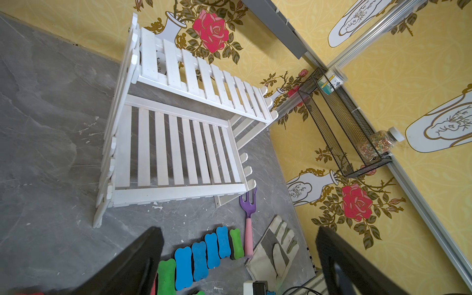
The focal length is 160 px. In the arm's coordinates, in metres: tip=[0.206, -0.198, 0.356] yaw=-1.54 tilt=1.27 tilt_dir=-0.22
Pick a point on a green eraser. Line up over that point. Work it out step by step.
Green eraser: at (235, 232)
Spot straight below the gripper: (117, 277)
Offset right in the picture ≈ 0.258 m
Offset up in the picture ≈ 0.105 m
Picture right, in the arm's axes = (cos(yaw), sin(yaw)) = (cos(-1.54), sin(-1.54)) = (0.031, -1.000)
Picture up, in the arm's axes = (-sin(yaw), cos(yaw)) = (1.000, 0.031)
Move = offset right · picture right + offset up · picture up = 0.258 · (0.031, -1.000) + 0.105 · (1.000, 0.031) = (0.113, -0.255) m
New position = tip + move = (0.206, -0.198) + (0.113, -0.255) = (0.319, -0.453) m
Length of the move = √(0.113² + (-0.255)²) = 0.279 m
Lined up before the move (within 0.02 m)? 0.279 ≥ 0.02, so no
